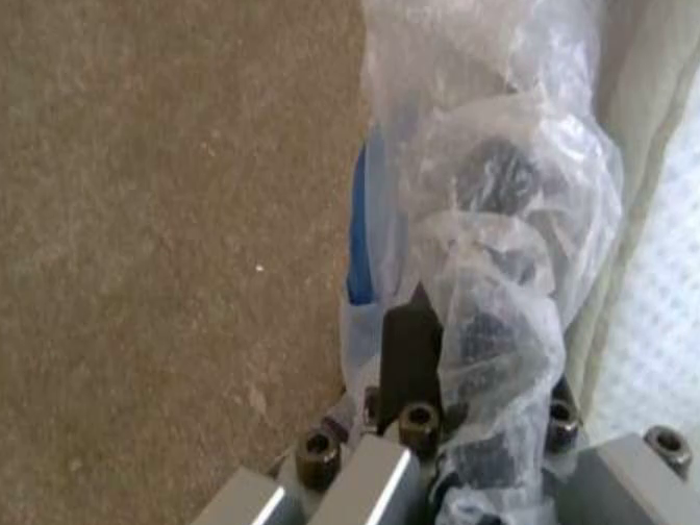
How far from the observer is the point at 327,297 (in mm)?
392

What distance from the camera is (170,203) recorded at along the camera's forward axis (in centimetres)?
40.5

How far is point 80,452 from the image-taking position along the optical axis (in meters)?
0.349

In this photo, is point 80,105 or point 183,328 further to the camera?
point 80,105

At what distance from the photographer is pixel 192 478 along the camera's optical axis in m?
0.349

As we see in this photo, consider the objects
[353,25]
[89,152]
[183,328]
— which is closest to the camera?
[183,328]

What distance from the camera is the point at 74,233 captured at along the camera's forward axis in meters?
0.392

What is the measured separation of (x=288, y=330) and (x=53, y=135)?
0.210 metres

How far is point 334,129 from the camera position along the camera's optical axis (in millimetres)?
435

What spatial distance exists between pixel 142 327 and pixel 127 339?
11 millimetres

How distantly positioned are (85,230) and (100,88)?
0.092 metres

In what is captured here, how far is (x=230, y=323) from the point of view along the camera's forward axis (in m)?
0.381

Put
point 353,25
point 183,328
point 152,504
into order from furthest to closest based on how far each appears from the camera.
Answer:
1. point 353,25
2. point 183,328
3. point 152,504

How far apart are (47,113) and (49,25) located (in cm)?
6.1

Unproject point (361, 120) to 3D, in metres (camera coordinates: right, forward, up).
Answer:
(0.012, 0.438, 0.090)

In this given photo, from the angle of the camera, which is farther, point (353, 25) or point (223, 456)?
point (353, 25)

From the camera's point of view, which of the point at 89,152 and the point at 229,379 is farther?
the point at 89,152

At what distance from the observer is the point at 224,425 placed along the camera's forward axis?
0.360 m

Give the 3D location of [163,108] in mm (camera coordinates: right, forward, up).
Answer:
(-146, 427, 91)

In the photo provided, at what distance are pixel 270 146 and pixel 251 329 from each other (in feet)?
0.381

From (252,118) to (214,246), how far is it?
0.292ft

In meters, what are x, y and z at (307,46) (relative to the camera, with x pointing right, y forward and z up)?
(-0.035, 0.455, 0.140)

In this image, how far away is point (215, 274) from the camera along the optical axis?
0.391 meters
